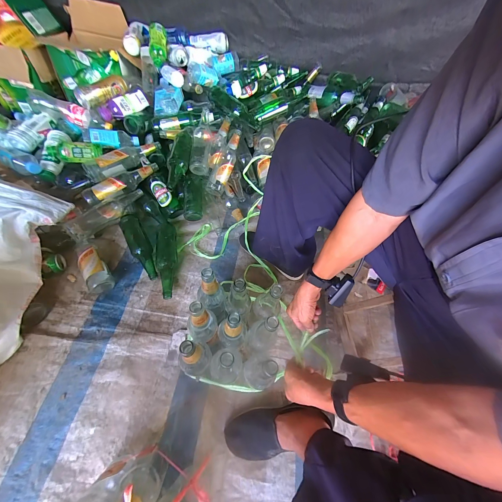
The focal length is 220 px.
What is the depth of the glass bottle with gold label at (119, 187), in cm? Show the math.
Edge pixels: (82, 198), (158, 168)
True size ≈ 29.2 cm
Size in pixels = √((158 - 82)² + (198 - 168)²) = 82 px
Depth = focal length × true size / size in pixels = 220 × 29.2 / 82 = 78.3 cm
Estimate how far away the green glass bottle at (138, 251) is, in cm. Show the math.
Edge pixels: (124, 214), (155, 279)
True size ≈ 24.2 cm
Size in pixels = √((155 - 124)² + (279 - 214)²) = 72 px
Depth = focal length × true size / size in pixels = 220 × 24.2 / 72 = 73.9 cm
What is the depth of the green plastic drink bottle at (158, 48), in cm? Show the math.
Edge pixels: (157, 22), (158, 69)
True size ≈ 17.8 cm
Size in pixels = √((158 - 157)² + (69 - 22)²) = 47 px
Depth = focal length × true size / size in pixels = 220 × 17.8 / 47 = 83.3 cm
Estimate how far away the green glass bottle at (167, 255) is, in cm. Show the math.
Edge pixels: (166, 221), (166, 299)
True size ≈ 25.4 cm
Size in pixels = 299 - 221 = 78 px
Depth = focal length × true size / size in pixels = 220 × 25.4 / 78 = 71.6 cm
